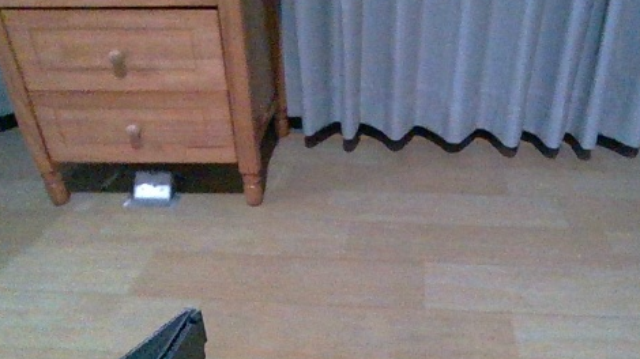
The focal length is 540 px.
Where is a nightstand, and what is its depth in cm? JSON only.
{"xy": [136, 48], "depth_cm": 94.7}
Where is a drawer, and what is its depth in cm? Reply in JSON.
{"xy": [72, 48], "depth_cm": 94.8}
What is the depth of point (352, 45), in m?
1.222
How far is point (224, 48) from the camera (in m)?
0.954
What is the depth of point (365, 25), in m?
1.210
